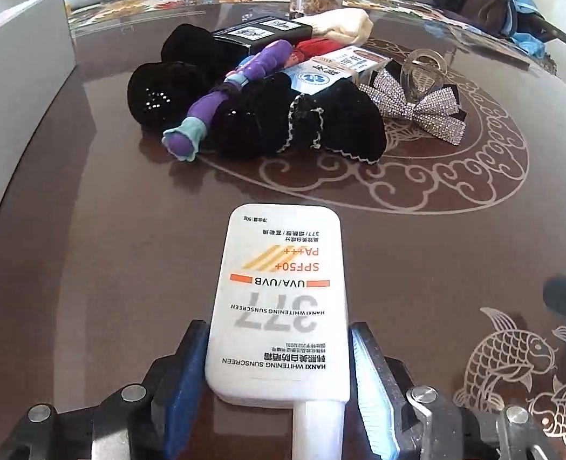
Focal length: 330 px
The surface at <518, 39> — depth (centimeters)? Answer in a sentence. The estimated depth of the surface at <518, 39> from the camera is 95.9 centimeters.
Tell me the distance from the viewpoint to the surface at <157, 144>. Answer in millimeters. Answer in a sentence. The surface at <157, 144> has a depth from the camera of 204 millimeters.
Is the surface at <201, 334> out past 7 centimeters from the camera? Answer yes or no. yes
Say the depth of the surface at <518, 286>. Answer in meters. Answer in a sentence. The camera sees the surface at <518, 286> at a depth of 0.154 meters.
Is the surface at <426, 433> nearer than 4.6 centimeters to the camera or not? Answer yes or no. no
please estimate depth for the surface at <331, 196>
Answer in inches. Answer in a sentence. Measured from the camera, the surface at <331, 196> is 7.2 inches away.
